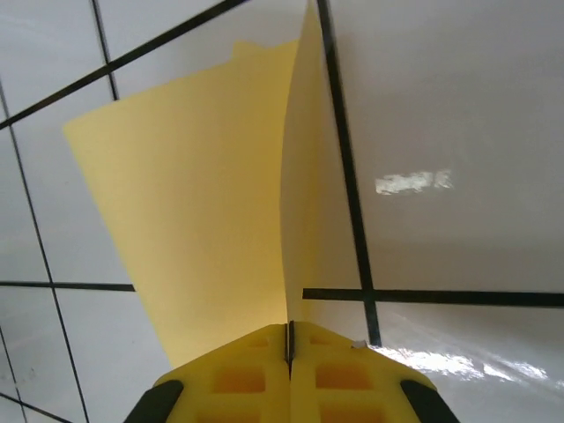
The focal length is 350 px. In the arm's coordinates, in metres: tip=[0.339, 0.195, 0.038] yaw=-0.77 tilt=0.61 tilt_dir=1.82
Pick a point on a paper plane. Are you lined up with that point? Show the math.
Paper plane: pixel (202, 220)
Spot straight below the gripper: (330, 306)
Error right in the image ≈ -0.052 m
Error up in the image ≈ 0.026 m
Image right, in the arm's axes = (cos(yaw), sin(yaw)) = (cos(-0.77), sin(-0.77)) = (0.718, -0.696)
Image up, in the arm's axes = (-sin(yaw), cos(yaw)) = (0.696, 0.718)
Move = error right × image right + error up × image up = -0.052 × (0.718, -0.696) + 0.026 × (0.696, 0.718) = (-0.019, 0.055) m
New position = tip + move = (0.339, 0.195) + (-0.019, 0.055) = (0.320, 0.250) m
Length of the move = √((-0.019)² + 0.055²) = 0.058 m
Lined up (within 0.02 m)? 0.058 ≥ 0.02, so no
